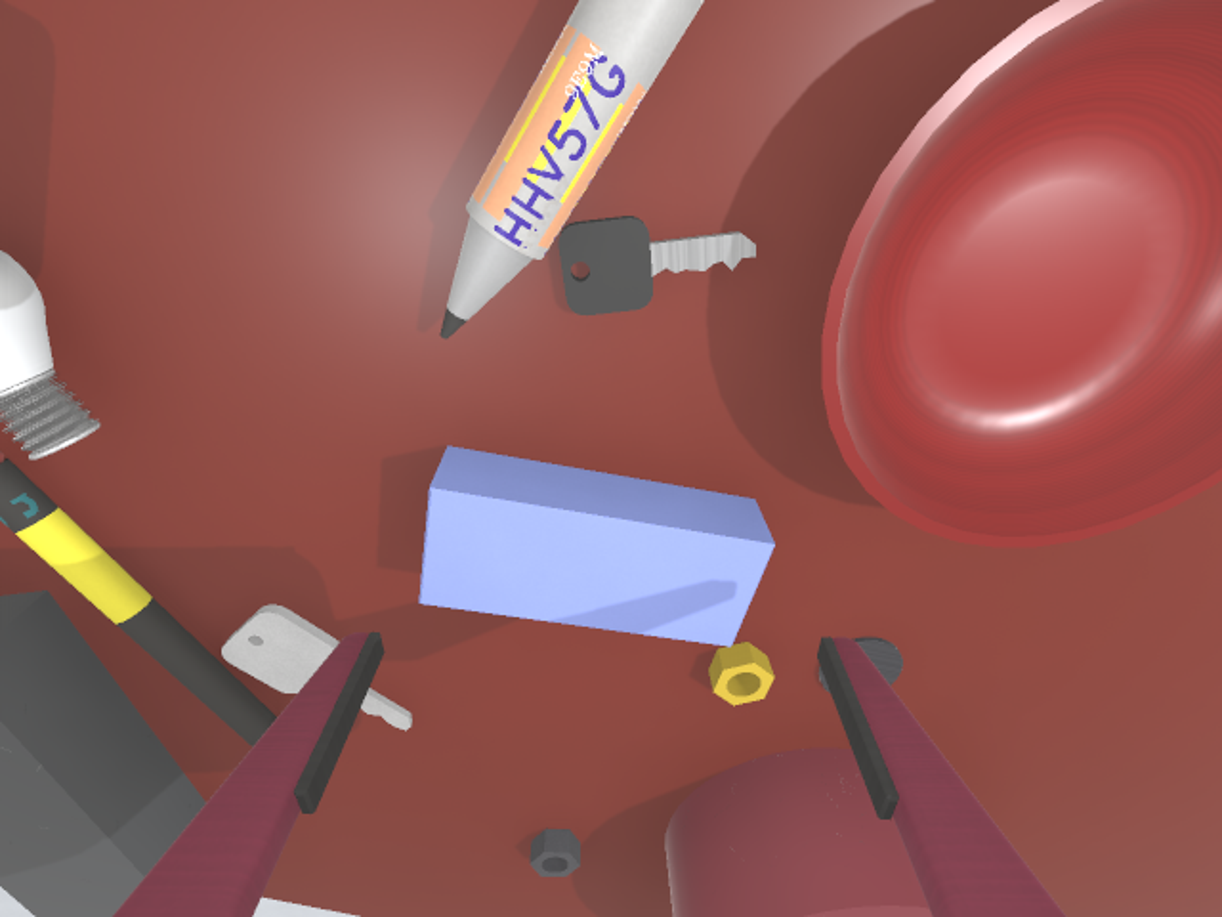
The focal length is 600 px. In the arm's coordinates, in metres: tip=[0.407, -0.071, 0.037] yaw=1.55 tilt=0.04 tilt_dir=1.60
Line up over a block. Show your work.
Block: pixel (590, 549)
Going straight down, the gripper lands at: (598, 572)
Gap right in the picture ≈ -0.002 m
Gap up in the picture ≈ 0.007 m
Picture right, in the arm's axes = (cos(yaw), sin(yaw)) = (cos(1.55), sin(1.55)) = (0.021, 1.000)
Picture up, in the arm's axes = (-sin(yaw), cos(yaw)) = (-1.000, 0.021)
Move = gap right × picture right + gap up × picture up = -0.002 × (0.021, 1.000) + 0.007 × (-1.000, 0.021) = (-0.007, -0.002) m
New position = tip + move = (0.407, -0.071) + (-0.007, -0.002) = (0.400, -0.073) m
Length of the move = √((-0.007)² + (-0.002)²) = 0.007 m
Lined up before the move (within 0.02 m)? 0.007 < 0.02, so yes
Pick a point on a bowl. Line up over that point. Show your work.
Bowl: pixel (1043, 285)
Going straight down, the gripper lands at: (598, 572)
Gap right in the picture ≈ 0.095 m
Gap up in the picture ≈ 0.063 m
Picture right, in the arm's axes = (cos(yaw), sin(yaw)) = (cos(1.55), sin(1.55)) = (0.021, 1.000)
Picture up, in the arm's axes = (-sin(yaw), cos(yaw)) = (-1.000, 0.021)
Move = gap right × picture right + gap up × picture up = 0.095 × (0.021, 1.000) + 0.063 × (-1.000, 0.021) = (-0.061, 0.096) m
New position = tip + move = (0.407, -0.071) + (-0.061, 0.096) = (0.346, 0.025) m
Length of the move = √((-0.061)² + 0.096²) = 0.114 m
Lined up before the move (within 0.02 m)? 0.114 ≥ 0.02, so no
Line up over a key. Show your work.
Key: pixel (634, 260)
Going straight down, the gripper lands at: (598, 572)
Gap right in the picture ≈ 0.008 m
Gap up in the picture ≈ 0.067 m
Picture right, in the arm's axes = (cos(yaw), sin(yaw)) = (cos(1.55), sin(1.55)) = (0.021, 1.000)
Picture up, in the arm's axes = (-sin(yaw), cos(yaw)) = (-1.000, 0.021)
Move = gap right × picture right + gap up × picture up = 0.008 × (0.021, 1.000) + 0.067 × (-1.000, 0.021) = (-0.067, 0.009) m
New position = tip + move = (0.407, -0.071) + (-0.067, 0.009) = (0.340, -0.062) m
Length of the move = √((-0.067)² + 0.009²) = 0.068 m
Lined up before the move (within 0.02 m)? 0.068 ≥ 0.02, so no
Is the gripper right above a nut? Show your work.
Nut: pixel (743, 682)
Going straight down, the gripper lands at: (598, 572)
Gap right in the picture ≈ 0.044 m
Gap up in the picture ≈ -0.057 m
Picture right, in the arm's axes = (cos(yaw), sin(yaw)) = (cos(1.55), sin(1.55)) = (0.021, 1.000)
Picture up, in the arm's axes = (-sin(yaw), cos(yaw)) = (-1.000, 0.021)
Move = gap right × picture right + gap up × picture up = 0.044 × (0.021, 1.000) + (-0.057) × (-1.000, 0.021) = (0.058, 0.043) m
New position = tip + move = (0.407, -0.071) + (0.058, 0.043) = (0.465, -0.028) m
Length of the move = √(0.058² + 0.043²) = 0.072 m
Lined up (within 0.02 m)? 0.072 ≥ 0.02, so no
